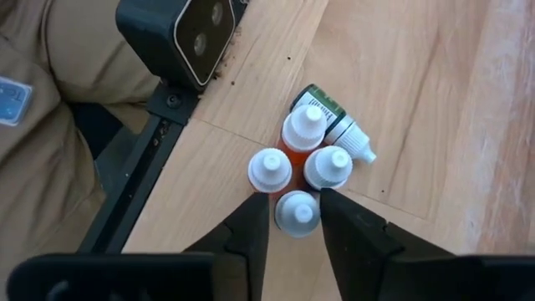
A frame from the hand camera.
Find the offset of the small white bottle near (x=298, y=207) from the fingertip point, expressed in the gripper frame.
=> right by 0.0 cm, down by 0.1 cm, back by 0.6 cm
